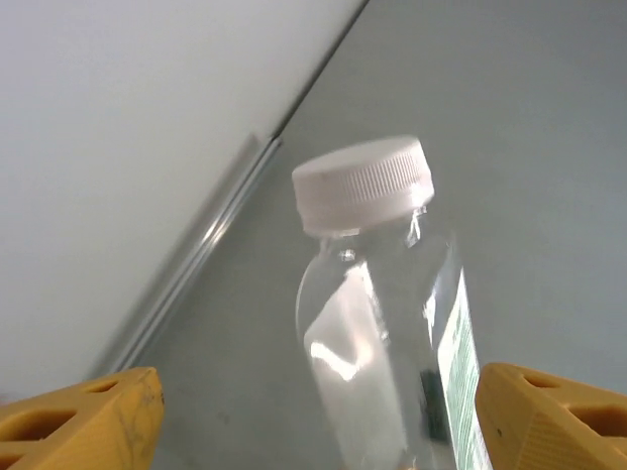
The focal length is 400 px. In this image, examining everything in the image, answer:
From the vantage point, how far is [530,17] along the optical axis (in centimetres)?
107.5

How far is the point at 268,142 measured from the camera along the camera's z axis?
103.9 centimetres

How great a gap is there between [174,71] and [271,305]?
1.593 ft

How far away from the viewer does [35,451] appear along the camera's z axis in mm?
60

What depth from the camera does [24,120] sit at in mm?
499

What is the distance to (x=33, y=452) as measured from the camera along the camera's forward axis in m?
0.060

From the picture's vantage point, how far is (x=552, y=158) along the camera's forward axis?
886mm

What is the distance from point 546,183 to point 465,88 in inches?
12.63

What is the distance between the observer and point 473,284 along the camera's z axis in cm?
79.7

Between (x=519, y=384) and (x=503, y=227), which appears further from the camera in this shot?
(x=503, y=227)

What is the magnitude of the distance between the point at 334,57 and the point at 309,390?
0.896 meters

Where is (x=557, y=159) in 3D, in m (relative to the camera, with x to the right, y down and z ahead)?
(0.544, -0.167, 0.882)

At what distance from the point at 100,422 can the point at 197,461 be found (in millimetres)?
804

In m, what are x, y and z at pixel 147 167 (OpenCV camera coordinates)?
(-0.300, -0.122, 0.716)

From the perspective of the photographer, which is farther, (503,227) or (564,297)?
(503,227)

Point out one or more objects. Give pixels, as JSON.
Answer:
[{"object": "bottle", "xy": [386, 317]}]

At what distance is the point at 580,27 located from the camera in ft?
3.385

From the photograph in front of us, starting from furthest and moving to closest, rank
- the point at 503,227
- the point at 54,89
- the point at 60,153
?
the point at 503,227
the point at 60,153
the point at 54,89
